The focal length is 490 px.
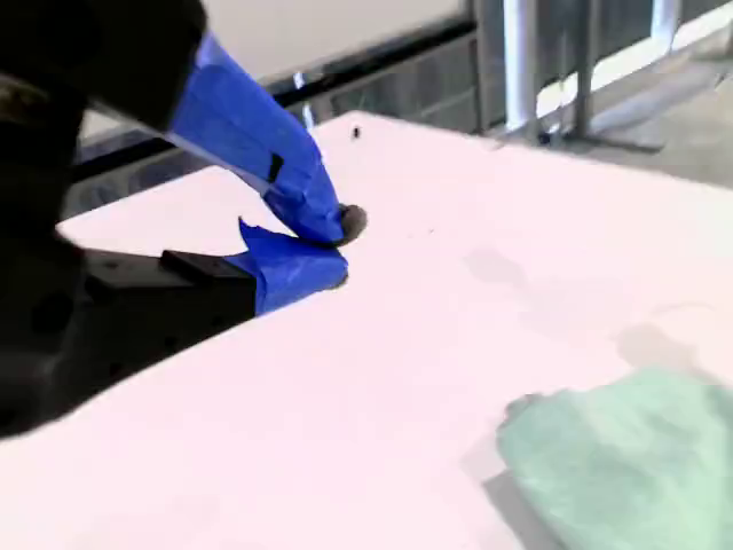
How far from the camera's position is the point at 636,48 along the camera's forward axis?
2402 mm

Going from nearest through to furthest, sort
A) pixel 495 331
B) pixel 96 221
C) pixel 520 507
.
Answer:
pixel 520 507 < pixel 495 331 < pixel 96 221

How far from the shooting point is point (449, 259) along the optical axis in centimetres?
40.5

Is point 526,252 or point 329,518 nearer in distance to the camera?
point 329,518

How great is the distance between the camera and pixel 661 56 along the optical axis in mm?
2421

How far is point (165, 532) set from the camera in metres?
0.287

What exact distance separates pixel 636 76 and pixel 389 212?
7.811 feet

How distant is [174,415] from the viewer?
0.360 m

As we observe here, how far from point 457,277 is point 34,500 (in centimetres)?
33.2

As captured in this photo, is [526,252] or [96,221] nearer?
[526,252]

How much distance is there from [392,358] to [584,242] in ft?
0.569

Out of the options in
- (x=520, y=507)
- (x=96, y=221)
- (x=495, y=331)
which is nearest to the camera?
(x=520, y=507)

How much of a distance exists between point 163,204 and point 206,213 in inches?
4.46

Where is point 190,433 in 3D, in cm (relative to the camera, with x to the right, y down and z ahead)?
(-13.7, 12.6, 34.0)

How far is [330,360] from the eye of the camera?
1.161 ft

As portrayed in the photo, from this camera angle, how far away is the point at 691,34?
2513 millimetres

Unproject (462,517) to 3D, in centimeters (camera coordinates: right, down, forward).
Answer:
(3.4, 13.4, 24.1)

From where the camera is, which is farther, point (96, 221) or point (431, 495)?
point (96, 221)

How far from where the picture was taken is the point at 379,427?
29.6cm

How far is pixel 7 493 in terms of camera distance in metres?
0.348

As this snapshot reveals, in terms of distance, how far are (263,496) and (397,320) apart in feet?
0.489

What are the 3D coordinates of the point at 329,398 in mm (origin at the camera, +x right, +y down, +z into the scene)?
(-42, 97, 327)

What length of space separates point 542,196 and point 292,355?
0.854 feet
